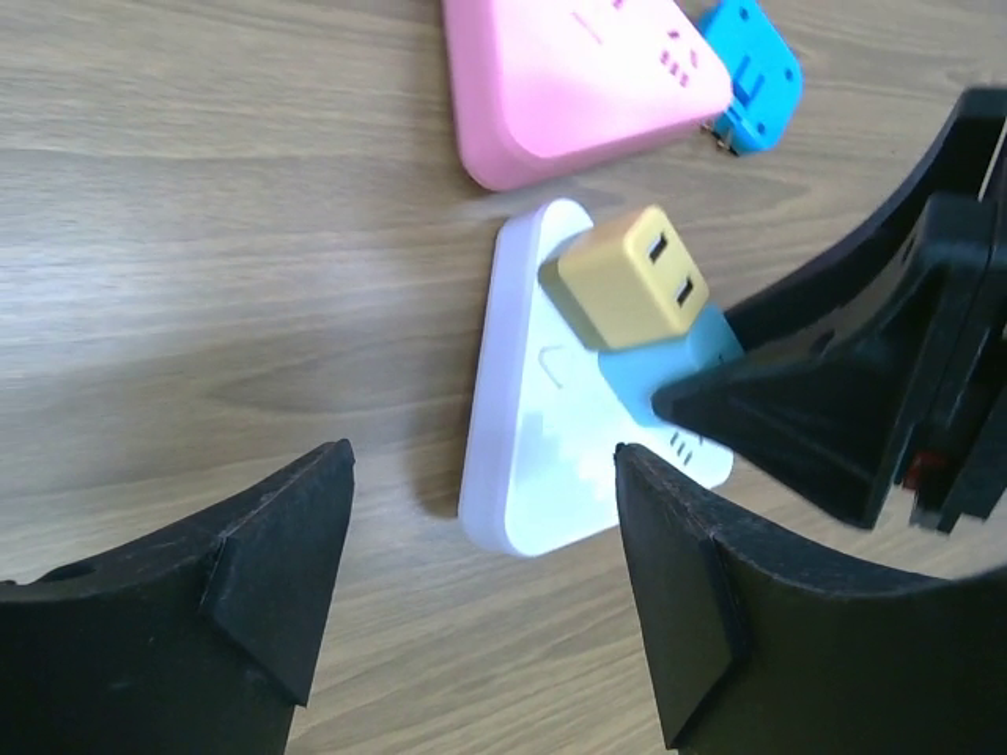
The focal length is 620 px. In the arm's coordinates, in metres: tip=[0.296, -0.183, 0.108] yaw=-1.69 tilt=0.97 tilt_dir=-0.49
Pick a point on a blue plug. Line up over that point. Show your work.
Blue plug: at (634, 373)
Where the gripper would land: (373, 425)
Offset right in the image: about 0.082 m
Offset up in the image: about 0.020 m
Image right, in the arm's axes = (cos(yaw), sin(yaw)) = (cos(-1.69), sin(-1.69)) = (-0.119, -0.993)
Image up, in the arm's axes = (-sin(yaw), cos(yaw)) = (0.993, -0.119)
Move = offset right * image right + offset up * image up = 0.082 * (-0.119, -0.993) + 0.020 * (0.993, -0.119) = (0.010, -0.084) m
Target = tip + move = (0.296, -0.183) + (0.010, -0.084) = (0.306, -0.267) m
Length of the move = sqrt(0.010^2 + (-0.084)^2) = 0.085 m
Lined up before the move (within 0.02 m)? 0.085 >= 0.02, so no
